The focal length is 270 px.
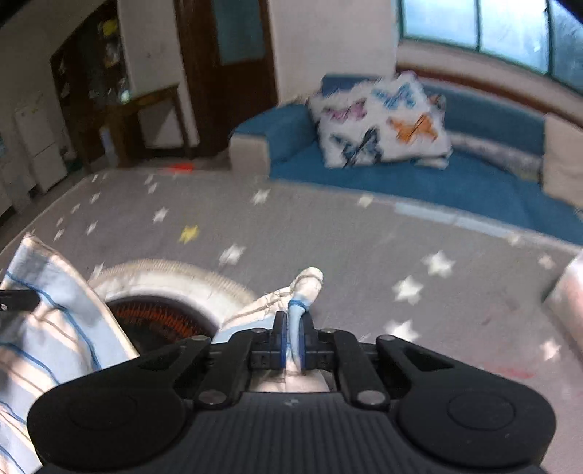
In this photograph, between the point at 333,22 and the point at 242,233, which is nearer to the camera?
the point at 242,233

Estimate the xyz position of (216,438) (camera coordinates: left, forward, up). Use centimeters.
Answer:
(1.5, 4.4, -3.7)

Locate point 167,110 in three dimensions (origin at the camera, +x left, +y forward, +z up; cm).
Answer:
(118.6, 215.2, 137.1)

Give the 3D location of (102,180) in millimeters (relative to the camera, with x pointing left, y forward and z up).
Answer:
(444, 511, 173)

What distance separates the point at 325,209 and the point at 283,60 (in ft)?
5.776

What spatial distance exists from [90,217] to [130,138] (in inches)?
111.94

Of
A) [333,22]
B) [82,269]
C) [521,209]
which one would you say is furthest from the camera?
[333,22]

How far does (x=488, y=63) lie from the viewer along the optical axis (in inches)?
48.64

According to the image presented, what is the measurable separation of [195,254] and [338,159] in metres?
1.026

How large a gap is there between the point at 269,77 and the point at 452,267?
1931 mm

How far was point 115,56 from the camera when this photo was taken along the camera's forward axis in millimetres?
2009

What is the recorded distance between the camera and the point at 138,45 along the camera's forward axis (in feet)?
5.691

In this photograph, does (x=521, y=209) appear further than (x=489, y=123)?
No

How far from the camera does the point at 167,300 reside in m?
0.232

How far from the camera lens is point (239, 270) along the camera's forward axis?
252 mm

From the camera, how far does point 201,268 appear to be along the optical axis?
0.848 feet

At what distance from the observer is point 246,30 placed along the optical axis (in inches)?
67.40

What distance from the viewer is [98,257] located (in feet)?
0.954

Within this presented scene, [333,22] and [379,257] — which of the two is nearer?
[379,257]

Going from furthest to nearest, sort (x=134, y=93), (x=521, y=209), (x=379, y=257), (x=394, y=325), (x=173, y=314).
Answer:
(x=134, y=93)
(x=521, y=209)
(x=379, y=257)
(x=173, y=314)
(x=394, y=325)

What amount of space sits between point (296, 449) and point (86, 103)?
4.888m

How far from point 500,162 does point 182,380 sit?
1724mm

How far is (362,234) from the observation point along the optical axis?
0.904 ft
